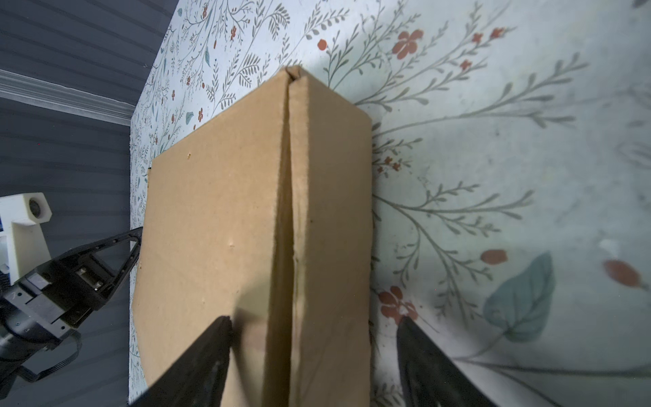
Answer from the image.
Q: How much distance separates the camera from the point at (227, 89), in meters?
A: 0.258 m.
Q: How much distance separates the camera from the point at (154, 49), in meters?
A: 0.533 m.
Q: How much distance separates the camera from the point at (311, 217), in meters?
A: 0.085 m.
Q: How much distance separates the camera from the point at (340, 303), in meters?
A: 0.096 m.
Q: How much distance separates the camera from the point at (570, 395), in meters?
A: 0.076 m.
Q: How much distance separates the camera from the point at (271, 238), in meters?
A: 0.085 m.
